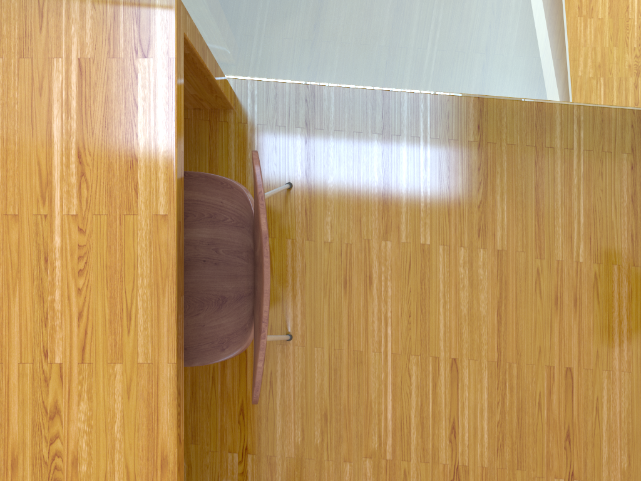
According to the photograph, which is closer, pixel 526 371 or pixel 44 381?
pixel 44 381

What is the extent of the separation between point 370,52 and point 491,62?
266mm

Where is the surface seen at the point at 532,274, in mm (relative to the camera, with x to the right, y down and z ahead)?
(574, 91, 1504)

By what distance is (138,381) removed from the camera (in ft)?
2.95

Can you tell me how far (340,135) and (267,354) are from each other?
24.6 inches

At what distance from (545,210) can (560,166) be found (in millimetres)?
127

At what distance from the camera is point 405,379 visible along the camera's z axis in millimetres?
1504

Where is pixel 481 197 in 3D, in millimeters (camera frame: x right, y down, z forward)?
(435, -116, 1504)

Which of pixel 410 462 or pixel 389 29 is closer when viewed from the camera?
pixel 389 29

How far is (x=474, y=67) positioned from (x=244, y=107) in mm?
607

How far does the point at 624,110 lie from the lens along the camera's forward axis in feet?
4.94

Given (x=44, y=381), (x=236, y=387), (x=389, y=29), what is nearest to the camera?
(x=44, y=381)

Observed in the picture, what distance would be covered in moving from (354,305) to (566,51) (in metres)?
0.79

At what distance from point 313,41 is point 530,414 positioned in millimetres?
1116

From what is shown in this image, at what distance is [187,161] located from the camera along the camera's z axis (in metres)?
1.50

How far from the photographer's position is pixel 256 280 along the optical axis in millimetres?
1009

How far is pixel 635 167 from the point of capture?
1.50 metres

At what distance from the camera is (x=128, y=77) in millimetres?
900

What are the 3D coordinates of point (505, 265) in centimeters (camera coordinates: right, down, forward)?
(50, 7, 150)

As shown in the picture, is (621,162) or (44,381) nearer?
(44,381)

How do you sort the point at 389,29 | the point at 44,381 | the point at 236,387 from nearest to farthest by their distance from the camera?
the point at 44,381
the point at 389,29
the point at 236,387

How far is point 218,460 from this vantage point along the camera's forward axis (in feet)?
4.94

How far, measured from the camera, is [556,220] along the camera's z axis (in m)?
1.50
